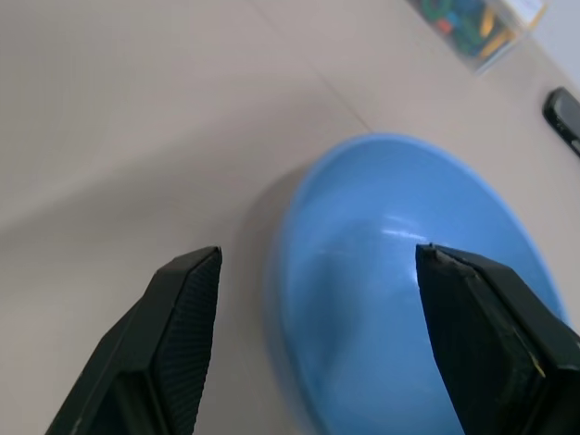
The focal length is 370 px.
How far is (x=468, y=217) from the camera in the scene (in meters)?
0.20

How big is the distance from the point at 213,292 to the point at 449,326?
5.6 cm

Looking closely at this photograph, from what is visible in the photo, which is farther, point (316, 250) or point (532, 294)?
point (316, 250)

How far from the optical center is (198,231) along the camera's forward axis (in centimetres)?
14.9

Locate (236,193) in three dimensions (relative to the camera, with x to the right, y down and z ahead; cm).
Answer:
(-2.4, -1.1, 16.6)

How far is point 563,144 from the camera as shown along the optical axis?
0.42 metres

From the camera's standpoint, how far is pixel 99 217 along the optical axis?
13.3cm

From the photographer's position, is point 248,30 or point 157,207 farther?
point 248,30

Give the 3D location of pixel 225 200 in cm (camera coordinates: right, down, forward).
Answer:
(-2.8, -0.8, 16.2)

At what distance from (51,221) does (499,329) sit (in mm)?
136

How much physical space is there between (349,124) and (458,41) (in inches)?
8.25

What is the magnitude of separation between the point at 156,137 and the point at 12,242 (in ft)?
0.22

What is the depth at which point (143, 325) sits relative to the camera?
0.06 meters

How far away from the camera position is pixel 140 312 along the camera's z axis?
0.07 meters

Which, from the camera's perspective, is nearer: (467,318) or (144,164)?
(467,318)

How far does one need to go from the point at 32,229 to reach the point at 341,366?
0.12m

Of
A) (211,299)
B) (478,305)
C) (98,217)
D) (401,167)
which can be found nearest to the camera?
(478,305)

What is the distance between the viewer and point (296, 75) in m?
0.23

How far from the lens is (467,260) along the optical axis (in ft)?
0.26

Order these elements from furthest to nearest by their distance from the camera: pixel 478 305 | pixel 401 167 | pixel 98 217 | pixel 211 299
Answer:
pixel 401 167 → pixel 98 217 → pixel 211 299 → pixel 478 305

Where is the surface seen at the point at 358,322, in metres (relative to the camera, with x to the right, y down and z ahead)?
(0.030, 0.046, 0.161)

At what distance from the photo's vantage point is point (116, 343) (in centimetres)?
6.2
